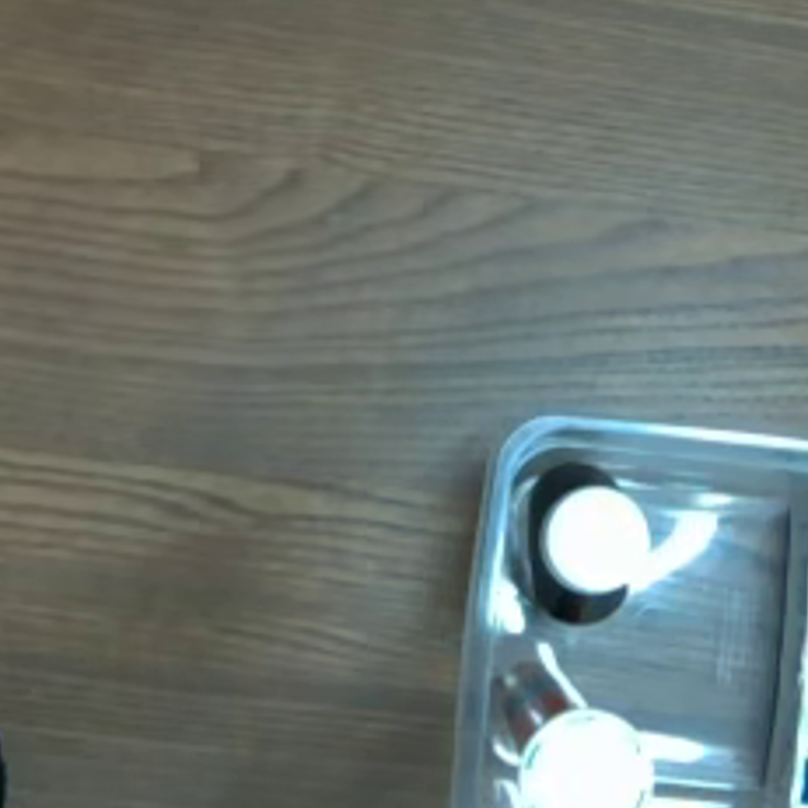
The real width of the white cap at pixel (592, 529) is roughly 1.2 inches.
The estimated depth of the white cap at pixel (592, 529) from the camera is 12.6 inches.
